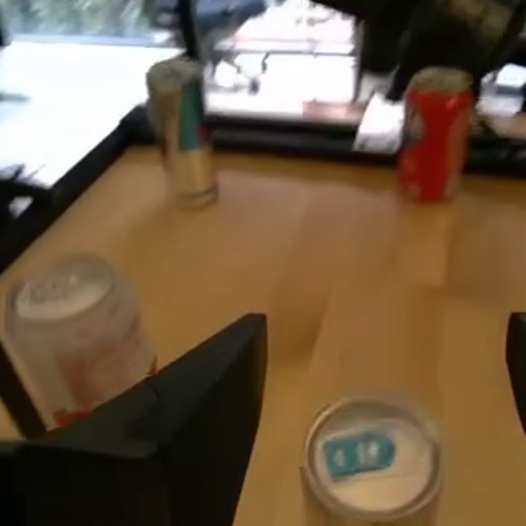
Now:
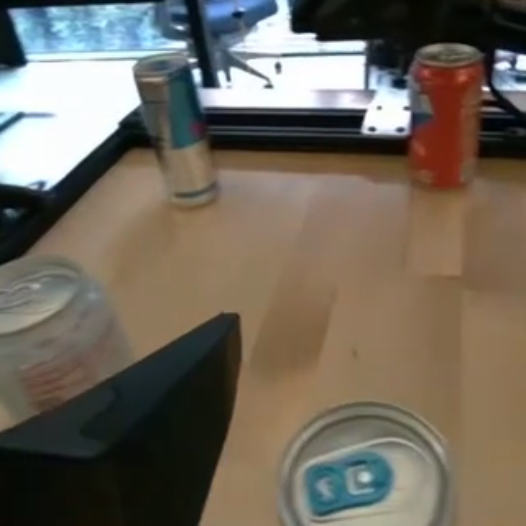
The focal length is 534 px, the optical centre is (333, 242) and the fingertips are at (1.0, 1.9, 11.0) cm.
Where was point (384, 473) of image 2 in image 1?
[388, 447]
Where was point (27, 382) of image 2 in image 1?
[64, 365]
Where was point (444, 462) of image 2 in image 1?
[436, 439]
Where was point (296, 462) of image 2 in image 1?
[316, 437]
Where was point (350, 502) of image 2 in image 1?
[362, 468]
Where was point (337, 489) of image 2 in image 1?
[351, 458]
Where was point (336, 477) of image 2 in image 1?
[349, 449]
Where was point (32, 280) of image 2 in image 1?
[69, 274]
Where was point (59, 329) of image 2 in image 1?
[95, 319]
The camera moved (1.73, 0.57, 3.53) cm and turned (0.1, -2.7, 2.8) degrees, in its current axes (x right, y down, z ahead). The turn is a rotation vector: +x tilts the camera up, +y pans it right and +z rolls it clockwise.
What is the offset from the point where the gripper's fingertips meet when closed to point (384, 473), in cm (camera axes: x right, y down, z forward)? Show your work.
In image 1: (388, 447)
Lens distortion: small
Corrected for the turn = (388, 447) rotated by (-0.1, 2.7, -2.8) degrees = (424, 446)
Disparity in x = 424 - 384 = 40 px
Pixels from centre = 424 - 333 = 91 px
Depth = (focal length * move right - pixels from centre * move ahead) / disparity = (534 * 1.73 - 91 * 3.53) / 40 = (923.82 - 321.23) / 40 = 602.59 / 40 = 15.1 cm
Right of the camera = (x - centre x) * depth / focal length = (384 - 333) * 15.1 / 534 = 1.4 cm
Down from the camera = (y - centre y) * depth / focal length = (473 - 242) * 15.1 / 534 = 6.5 cm
Offset = (right, down, depth) - fingertips = (1.4, 6.5, 15.1) - (1.0, 1.9, 11.0) = (0.4, 4.6, 4.1) cm
Would closing now pinch that exact spot? no
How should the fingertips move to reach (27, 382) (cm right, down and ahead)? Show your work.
In image 1: (64, 365)
Lens distortion: small
Corrected for the turn = (64, 365) rotated by (-0.1, 2.7, -2.8) degrees = (101, 375)
Disparity in x = 101 - 27 = 74 px
Pixels from centre = 101 - 333 = -232 px
Depth = (focal length * move right - pixels from centre * move ahead) / disparity = (534 * 1.73 - (-232) * 3.53) / 74 = (923.82 - (-818.96)) / 74 = 1742.78 / 74 = 23.6 cm
Right of the camera = (x - centre x) * depth / focal length = (27 - 333) * 23.6 / 534 = -13.5 cm
Down from the camera = (y - centre y) * depth / focal length = (382 - 242) * 23.6 / 534 = 6.2 cm
Offset = (right, down, depth) - fingertips = (-13.5, 6.2, 23.6) - (1.0, 1.9, 11.0) = (-14.5, 4.3, 12.6) cm
Would closing now pinch that exact spot? no
